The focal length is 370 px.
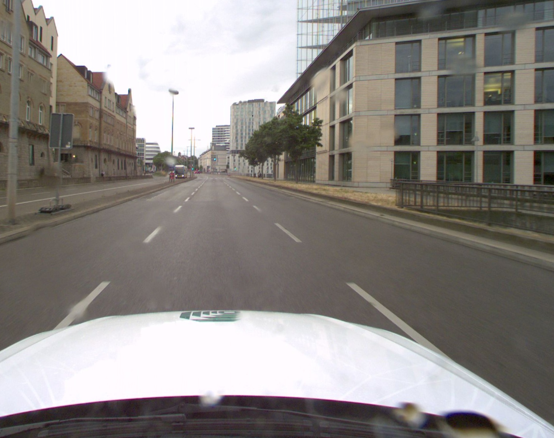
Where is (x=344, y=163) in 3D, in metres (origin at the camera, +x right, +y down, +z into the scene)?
(7.45, -6.52, 45.21)

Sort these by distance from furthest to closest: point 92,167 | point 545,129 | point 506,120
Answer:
point 92,167, point 506,120, point 545,129

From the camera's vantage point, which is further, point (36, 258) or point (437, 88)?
point (437, 88)

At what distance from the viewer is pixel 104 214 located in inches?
500

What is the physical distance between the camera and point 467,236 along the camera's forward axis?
8600mm

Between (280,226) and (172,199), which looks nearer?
(280,226)

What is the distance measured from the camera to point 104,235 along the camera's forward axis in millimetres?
8580

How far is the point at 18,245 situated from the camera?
7229mm

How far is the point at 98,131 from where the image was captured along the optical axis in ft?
198

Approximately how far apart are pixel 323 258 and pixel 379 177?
35010 millimetres

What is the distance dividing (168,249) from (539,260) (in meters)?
6.19

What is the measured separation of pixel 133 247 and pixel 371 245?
4.82 metres

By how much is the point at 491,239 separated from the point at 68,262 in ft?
26.1

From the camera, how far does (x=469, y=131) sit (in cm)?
4547

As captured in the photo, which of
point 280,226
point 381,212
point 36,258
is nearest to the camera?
point 36,258

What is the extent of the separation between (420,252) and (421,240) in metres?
1.25

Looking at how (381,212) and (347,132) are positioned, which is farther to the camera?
(347,132)

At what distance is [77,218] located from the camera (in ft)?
38.2

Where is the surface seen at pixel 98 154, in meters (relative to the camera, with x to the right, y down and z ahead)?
(-31.96, -11.02, 60.81)

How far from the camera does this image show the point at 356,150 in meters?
40.5

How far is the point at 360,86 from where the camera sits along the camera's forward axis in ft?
130

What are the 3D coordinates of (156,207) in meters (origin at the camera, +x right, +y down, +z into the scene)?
(-5.36, -0.46, 15.70)

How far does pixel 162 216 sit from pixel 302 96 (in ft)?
183
